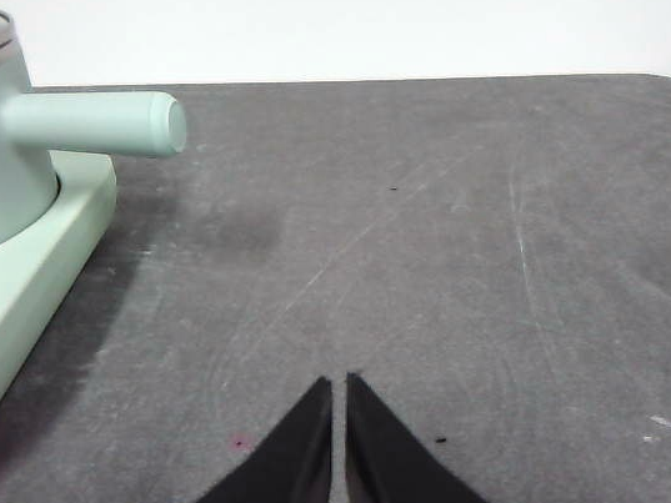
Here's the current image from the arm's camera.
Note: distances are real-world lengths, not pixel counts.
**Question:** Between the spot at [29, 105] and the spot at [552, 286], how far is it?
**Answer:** 302 mm

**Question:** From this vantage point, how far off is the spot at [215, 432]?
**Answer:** 254 mm

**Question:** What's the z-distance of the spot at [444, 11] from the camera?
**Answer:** 649 mm

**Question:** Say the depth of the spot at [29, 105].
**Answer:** 271 mm

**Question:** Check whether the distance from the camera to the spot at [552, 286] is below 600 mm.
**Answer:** yes

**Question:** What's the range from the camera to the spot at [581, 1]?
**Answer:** 643 mm

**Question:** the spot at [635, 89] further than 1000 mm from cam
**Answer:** no

